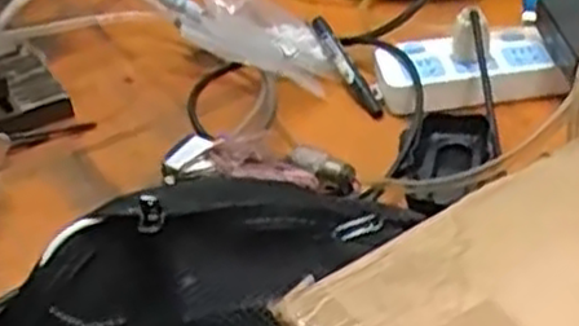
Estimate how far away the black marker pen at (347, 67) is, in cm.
76.3
